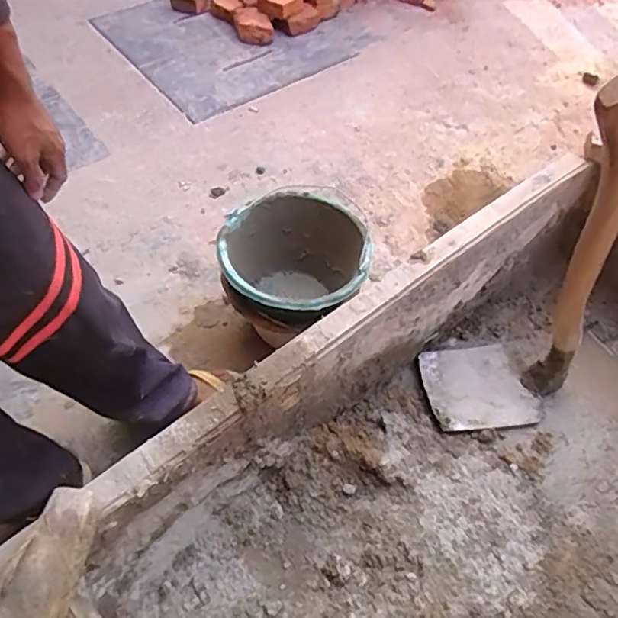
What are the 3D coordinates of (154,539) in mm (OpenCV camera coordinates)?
(-215, 322, 780)

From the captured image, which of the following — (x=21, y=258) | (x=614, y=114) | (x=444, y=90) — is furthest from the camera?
(x=444, y=90)

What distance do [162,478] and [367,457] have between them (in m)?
0.366

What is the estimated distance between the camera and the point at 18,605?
1.812 ft

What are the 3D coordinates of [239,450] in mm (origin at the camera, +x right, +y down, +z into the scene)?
(-97, 198, 784)

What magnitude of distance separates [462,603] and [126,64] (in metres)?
1.607

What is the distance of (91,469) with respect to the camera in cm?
95.8

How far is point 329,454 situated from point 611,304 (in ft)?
2.398

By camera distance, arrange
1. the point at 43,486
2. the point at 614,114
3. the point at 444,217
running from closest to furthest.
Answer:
the point at 614,114
the point at 43,486
the point at 444,217

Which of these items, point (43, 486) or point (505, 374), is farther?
point (505, 374)

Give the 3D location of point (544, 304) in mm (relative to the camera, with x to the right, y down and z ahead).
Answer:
(497, -10, 1181)

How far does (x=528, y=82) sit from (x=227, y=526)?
158.3 cm

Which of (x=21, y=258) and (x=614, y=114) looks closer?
(x=614, y=114)

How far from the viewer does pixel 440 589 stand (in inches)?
32.00

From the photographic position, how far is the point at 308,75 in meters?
1.679

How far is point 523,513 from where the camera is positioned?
967 millimetres

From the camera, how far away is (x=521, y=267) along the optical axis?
1219 millimetres

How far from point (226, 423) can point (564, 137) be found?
1.332 metres

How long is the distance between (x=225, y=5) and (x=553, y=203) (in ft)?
4.254

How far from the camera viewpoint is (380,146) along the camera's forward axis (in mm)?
1529

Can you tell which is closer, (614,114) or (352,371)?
(614,114)

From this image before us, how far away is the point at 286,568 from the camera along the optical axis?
89.0 centimetres

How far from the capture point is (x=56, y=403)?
104.3cm
